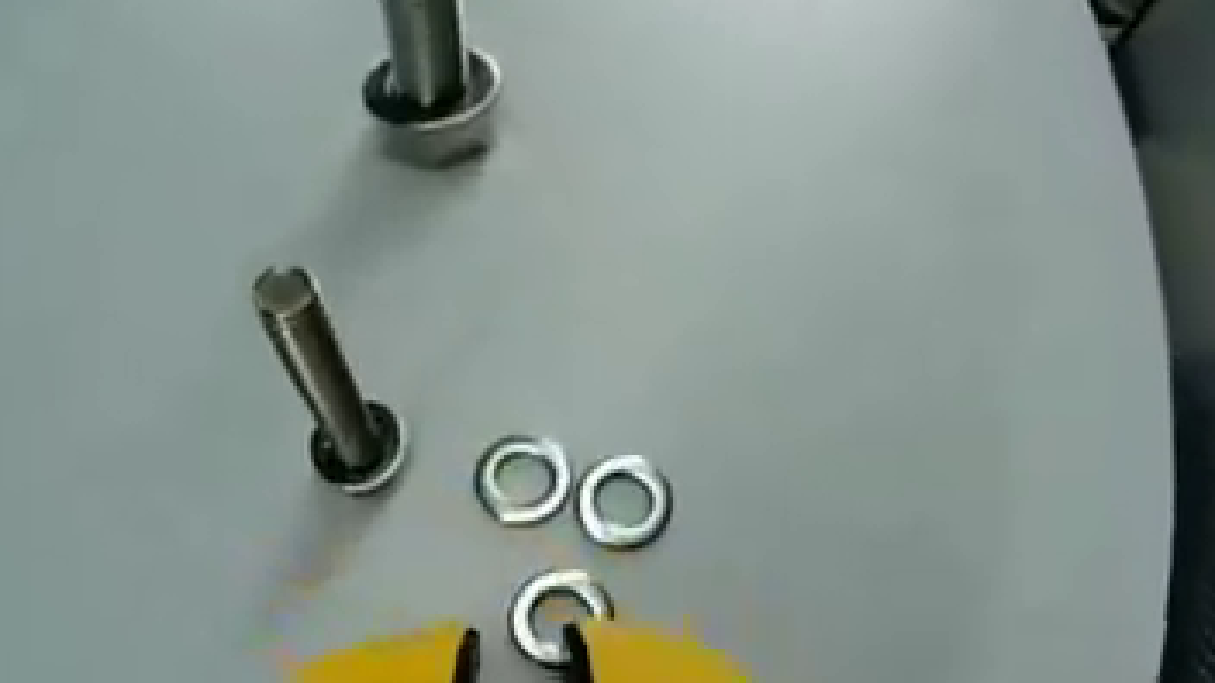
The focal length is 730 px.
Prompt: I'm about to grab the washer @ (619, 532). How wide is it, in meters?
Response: 0.019 meters

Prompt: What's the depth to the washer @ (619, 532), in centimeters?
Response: 13.8 centimeters

